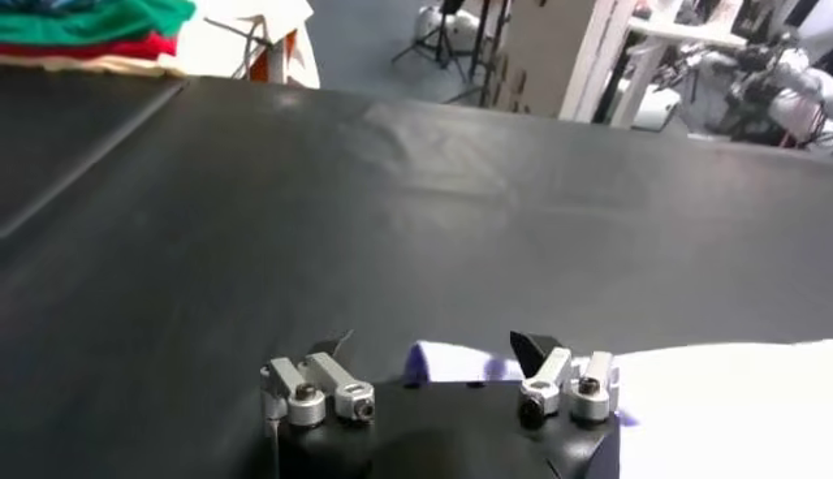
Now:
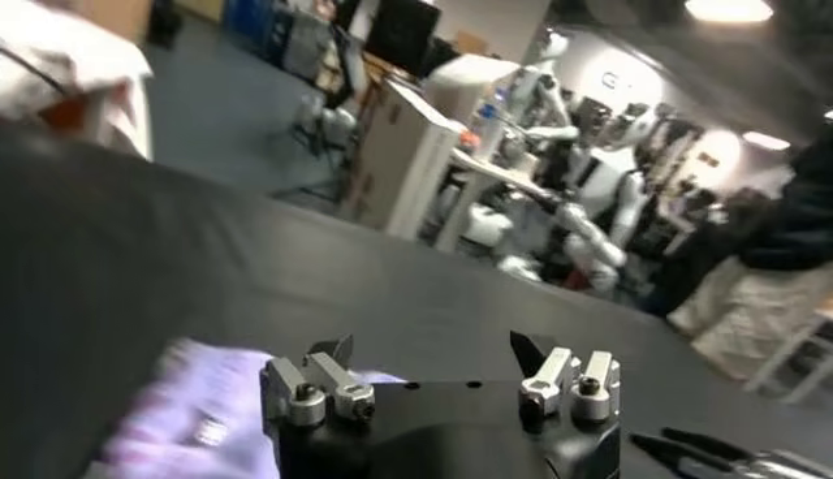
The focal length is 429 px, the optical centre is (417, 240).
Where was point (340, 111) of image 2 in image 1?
[460, 14]
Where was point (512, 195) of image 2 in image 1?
[689, 61]
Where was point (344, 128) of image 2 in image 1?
[467, 31]
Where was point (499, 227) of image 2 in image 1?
[665, 104]
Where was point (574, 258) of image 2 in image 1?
[783, 122]
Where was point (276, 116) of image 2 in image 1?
[398, 35]
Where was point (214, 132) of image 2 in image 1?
[347, 66]
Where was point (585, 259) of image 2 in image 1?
[800, 121]
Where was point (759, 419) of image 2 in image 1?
out of view
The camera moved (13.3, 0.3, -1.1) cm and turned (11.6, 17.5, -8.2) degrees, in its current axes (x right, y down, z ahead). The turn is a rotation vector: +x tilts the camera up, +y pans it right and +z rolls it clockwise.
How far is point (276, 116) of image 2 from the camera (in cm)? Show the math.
Same point in image 1: (398, 35)
Lens distortion: small
Without the rotation = (398, 35) rotated by (-11.6, -17.5, 8.2) degrees = (291, 117)
Shift in x = 291 − 276 = 15 px
Pixels from centre = 291 − 417 = -126 px
Depth = (focal length × move right − pixels from centre × move ahead) / shift = (429 × 13.3 − (-126) × (-1.1)) / 15 = (5705.7 − 138.6) / 15 = 5567.1 / 15 = 371.1 cm
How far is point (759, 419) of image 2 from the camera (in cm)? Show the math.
Same point in image 1: out of view, so can't triangulate
Estimated depth ≈ 68.5 cm
